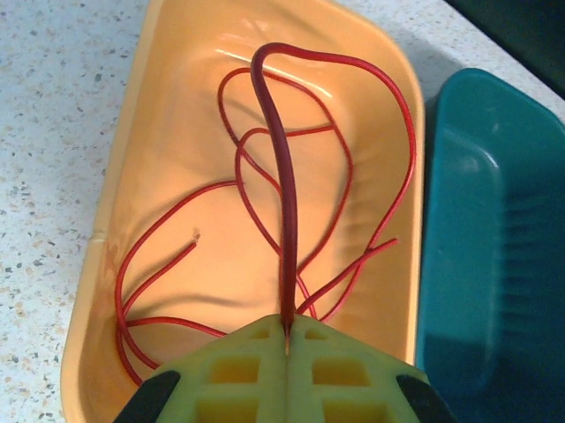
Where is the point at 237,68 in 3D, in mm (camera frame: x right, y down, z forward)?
(-30, -96, 231)

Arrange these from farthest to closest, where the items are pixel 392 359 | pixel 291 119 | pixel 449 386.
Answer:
pixel 449 386 → pixel 291 119 → pixel 392 359

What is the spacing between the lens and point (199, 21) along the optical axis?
19.5 centimetres

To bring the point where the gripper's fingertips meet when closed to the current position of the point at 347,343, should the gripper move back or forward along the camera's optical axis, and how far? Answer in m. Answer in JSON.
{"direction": "back", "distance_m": 0.019}

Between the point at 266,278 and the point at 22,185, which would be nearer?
the point at 22,185

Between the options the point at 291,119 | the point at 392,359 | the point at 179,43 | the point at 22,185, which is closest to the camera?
the point at 392,359

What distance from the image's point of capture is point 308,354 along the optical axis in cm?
7.0

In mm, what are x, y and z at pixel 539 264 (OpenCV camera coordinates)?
(216, 45, 285)

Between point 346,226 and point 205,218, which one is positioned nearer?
point 205,218

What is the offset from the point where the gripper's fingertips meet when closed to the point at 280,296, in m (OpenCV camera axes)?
(-0.003, 0.021, 0.128)

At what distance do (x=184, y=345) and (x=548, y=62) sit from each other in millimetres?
473

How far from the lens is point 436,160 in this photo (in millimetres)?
211

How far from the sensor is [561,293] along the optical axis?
0.874ft

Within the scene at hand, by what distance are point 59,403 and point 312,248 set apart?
6.43 inches

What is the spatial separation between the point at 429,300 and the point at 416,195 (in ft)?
0.384

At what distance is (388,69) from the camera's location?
0.219 m

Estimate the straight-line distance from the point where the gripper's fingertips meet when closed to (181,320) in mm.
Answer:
120

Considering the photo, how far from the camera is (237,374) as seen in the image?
72 mm

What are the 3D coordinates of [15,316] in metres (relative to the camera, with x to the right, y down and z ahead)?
(-0.132, 0.052, 0.168)

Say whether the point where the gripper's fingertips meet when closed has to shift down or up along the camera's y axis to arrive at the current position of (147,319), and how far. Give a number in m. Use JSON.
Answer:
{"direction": "down", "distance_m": 0.025}

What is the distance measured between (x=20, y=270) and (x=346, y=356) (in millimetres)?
178

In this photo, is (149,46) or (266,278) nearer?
(149,46)

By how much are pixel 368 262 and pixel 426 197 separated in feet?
0.177

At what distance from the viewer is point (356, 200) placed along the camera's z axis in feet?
0.805

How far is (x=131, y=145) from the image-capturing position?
147 mm

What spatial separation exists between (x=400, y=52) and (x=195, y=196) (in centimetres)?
15.5

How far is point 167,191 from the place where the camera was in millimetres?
202
